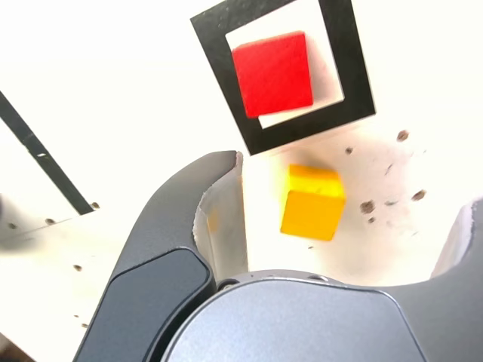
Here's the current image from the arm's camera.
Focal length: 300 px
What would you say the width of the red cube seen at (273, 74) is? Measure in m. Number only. 0.040
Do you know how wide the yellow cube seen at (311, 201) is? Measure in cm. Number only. 4.2
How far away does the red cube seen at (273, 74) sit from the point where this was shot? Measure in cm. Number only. 16.6
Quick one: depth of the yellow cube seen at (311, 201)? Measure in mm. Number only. 203
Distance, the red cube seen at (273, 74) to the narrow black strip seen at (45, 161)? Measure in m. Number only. 0.228
